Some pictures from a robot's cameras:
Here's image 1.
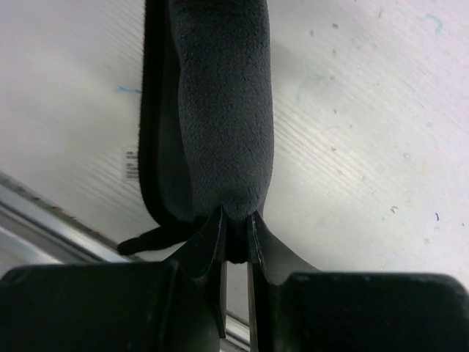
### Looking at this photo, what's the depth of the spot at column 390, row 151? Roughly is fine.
7in from the camera.

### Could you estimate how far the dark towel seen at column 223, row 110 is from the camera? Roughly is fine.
Maybe 5in.

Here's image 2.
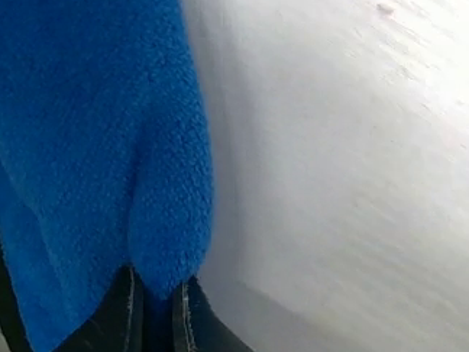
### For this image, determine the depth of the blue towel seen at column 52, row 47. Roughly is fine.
It's roughly 5in from the lens.

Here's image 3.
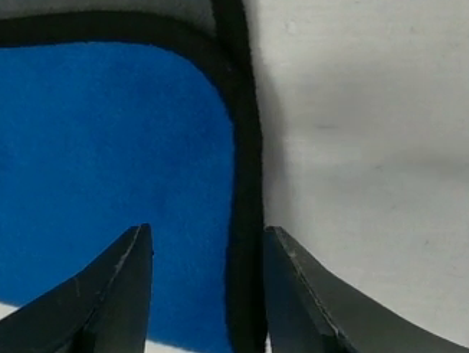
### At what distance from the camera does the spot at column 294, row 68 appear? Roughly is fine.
I'd estimate 7in.

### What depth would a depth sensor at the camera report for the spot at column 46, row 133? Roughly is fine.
8in from the camera.

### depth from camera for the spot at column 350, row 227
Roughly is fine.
About 7in from the camera.

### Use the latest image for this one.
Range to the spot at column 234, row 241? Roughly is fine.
It's about 8in away.

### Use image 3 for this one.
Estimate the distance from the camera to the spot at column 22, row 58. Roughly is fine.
About 8in.

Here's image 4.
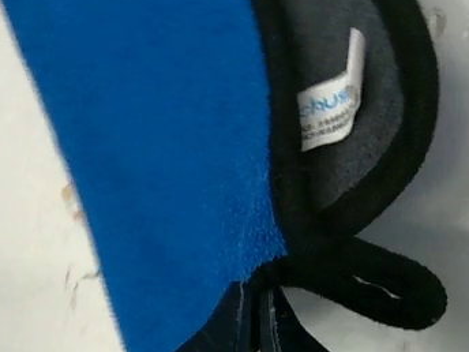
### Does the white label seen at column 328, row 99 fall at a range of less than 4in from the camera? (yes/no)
no

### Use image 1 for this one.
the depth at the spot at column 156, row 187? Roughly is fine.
7in.

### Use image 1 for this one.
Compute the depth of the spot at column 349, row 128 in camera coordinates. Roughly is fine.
Around 7in.

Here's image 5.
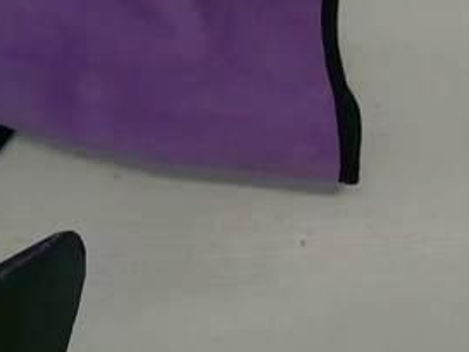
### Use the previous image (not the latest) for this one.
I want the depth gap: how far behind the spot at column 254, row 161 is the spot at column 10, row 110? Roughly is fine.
4in behind.

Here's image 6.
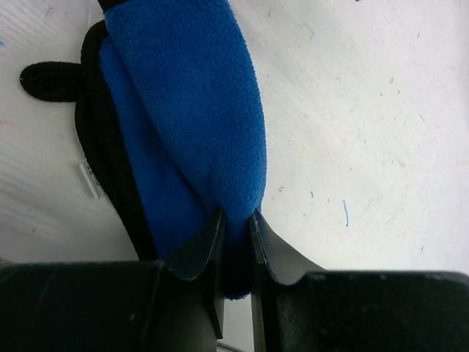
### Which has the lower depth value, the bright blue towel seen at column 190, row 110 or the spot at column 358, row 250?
The bright blue towel seen at column 190, row 110 is closer.

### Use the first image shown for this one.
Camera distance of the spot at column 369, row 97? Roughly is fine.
I'd estimate 7in.

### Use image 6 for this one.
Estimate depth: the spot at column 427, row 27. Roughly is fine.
Estimated at 12in.

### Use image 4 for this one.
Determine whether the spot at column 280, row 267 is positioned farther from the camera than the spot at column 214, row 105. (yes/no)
no

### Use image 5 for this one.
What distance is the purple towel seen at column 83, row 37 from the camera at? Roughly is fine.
Roughly 14in.

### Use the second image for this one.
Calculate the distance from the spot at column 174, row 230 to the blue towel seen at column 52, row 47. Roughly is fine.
Roughly 2in.

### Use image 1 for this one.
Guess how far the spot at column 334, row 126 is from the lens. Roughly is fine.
Somewhere near 7in.

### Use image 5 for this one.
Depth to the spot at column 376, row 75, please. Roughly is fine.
That's 15in.

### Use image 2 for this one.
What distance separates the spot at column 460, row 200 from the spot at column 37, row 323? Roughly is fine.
5in

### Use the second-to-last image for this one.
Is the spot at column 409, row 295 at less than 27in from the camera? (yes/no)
yes

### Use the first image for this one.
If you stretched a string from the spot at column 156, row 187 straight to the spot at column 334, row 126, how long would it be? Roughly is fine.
approx 5in

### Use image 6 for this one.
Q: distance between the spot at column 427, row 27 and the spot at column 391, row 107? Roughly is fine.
4in or so.

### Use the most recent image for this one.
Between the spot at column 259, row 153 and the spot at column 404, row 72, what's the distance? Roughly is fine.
9in or so.

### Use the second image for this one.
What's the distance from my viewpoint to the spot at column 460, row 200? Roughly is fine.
The depth is 6in.

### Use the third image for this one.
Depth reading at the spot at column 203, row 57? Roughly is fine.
The depth is 7in.

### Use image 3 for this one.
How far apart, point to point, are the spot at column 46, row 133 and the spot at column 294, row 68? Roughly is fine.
I get 4in.

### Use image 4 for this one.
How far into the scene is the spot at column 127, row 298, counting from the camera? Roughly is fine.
Looks like 9in.

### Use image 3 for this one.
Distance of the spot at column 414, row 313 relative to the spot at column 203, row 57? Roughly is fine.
Best guess: 4in.

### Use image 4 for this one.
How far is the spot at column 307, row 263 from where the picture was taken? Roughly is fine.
Roughly 6in.

